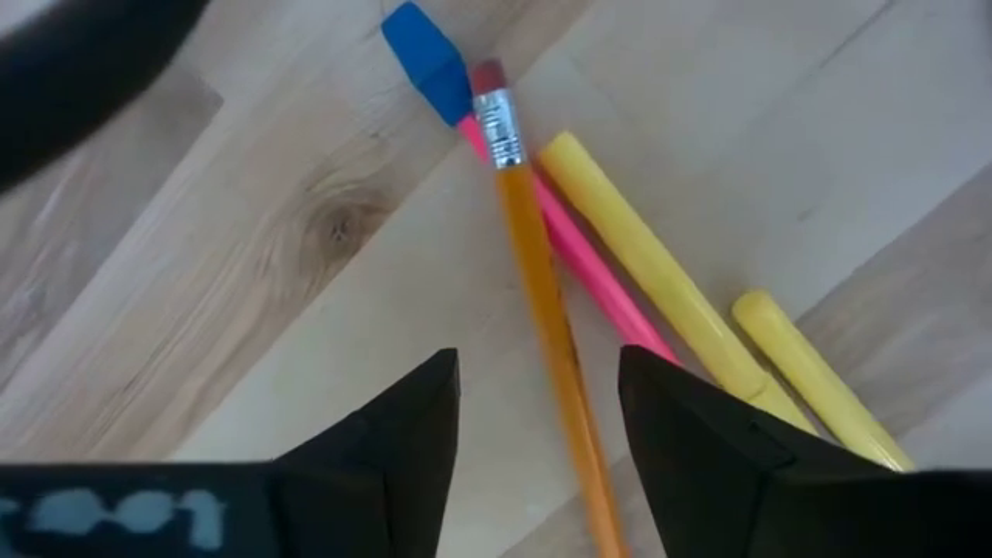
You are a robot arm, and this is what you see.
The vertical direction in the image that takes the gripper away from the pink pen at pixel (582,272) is down.
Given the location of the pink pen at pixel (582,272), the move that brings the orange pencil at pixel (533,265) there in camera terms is 1 cm to the right, 0 cm down and 0 cm forward.
